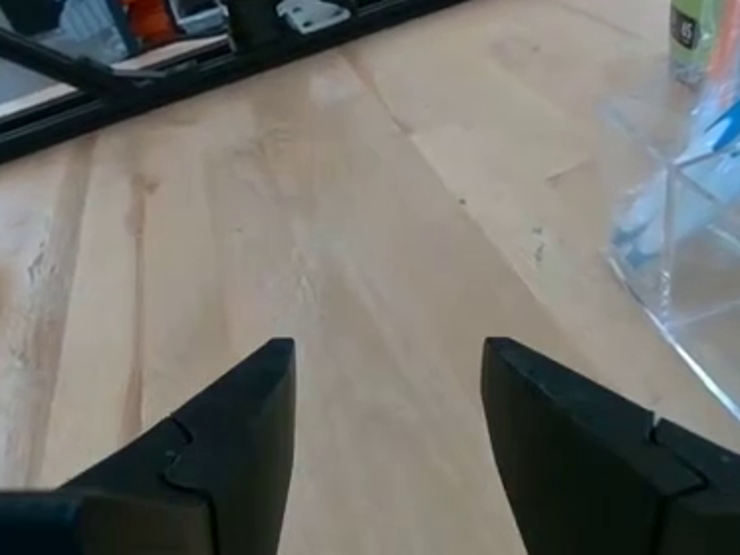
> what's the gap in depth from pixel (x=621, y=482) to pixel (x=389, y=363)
21.6 cm.
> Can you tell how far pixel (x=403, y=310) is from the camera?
I'd say 30.6 cm.
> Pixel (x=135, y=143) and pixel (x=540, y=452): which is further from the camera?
Pixel (x=135, y=143) is further away.
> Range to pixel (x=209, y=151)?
I'd estimate 48.5 cm.
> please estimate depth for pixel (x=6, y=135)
56.3 cm or so.
